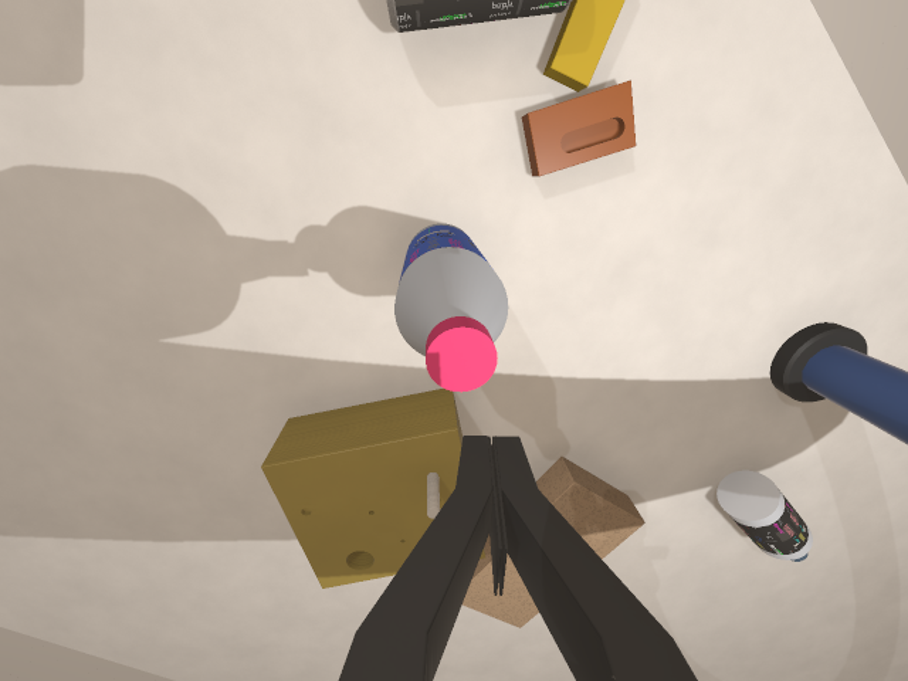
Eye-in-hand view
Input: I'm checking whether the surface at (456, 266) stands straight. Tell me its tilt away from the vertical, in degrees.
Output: 25
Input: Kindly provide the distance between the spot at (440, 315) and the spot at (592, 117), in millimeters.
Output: 230
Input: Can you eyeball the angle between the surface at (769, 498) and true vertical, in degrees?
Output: 0
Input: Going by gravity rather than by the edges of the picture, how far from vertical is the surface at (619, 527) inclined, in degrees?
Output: 90
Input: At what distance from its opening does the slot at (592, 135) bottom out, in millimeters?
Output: 8
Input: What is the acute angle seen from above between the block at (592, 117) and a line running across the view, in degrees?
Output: 16
